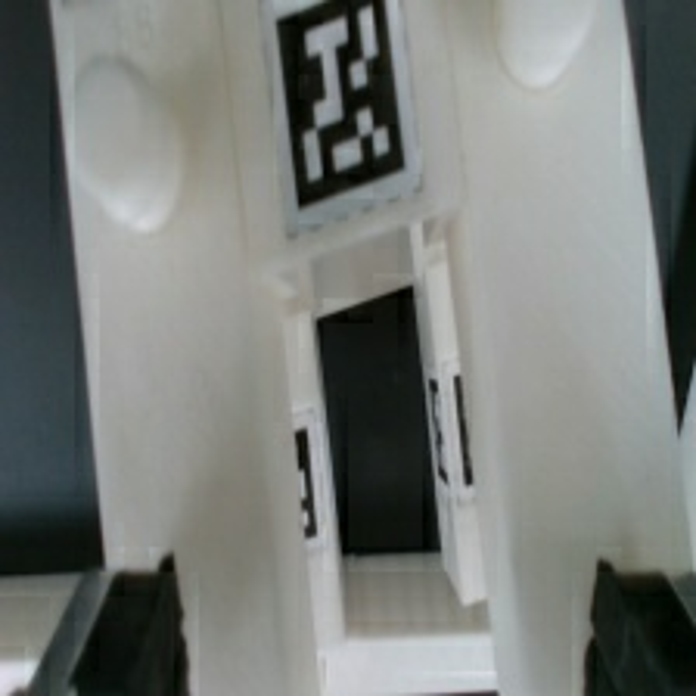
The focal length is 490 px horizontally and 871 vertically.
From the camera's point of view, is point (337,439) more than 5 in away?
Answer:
Yes.
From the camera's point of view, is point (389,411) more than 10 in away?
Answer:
No.
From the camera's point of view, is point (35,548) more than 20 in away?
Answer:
No.
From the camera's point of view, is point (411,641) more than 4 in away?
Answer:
Yes.
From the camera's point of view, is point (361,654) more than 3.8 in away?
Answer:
Yes.
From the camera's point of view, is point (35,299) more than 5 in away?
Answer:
Yes.
